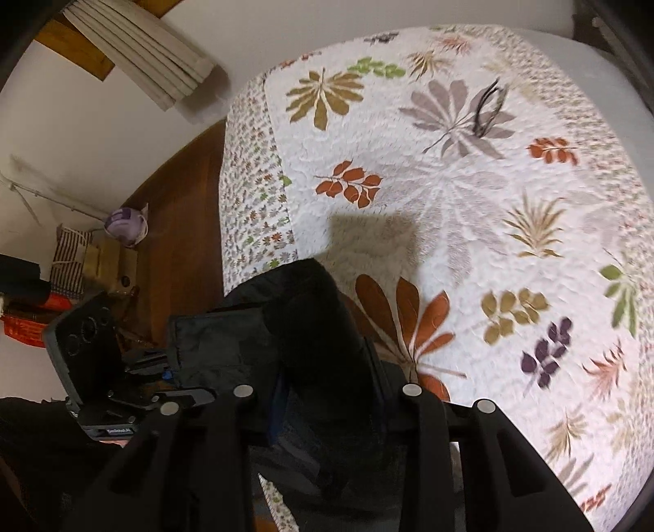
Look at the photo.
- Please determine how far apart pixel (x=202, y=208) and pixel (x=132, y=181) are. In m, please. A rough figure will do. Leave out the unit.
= 0.67
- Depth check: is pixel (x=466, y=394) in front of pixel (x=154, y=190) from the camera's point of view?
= Yep.
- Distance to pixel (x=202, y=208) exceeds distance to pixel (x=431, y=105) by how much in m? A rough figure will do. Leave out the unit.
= 0.86
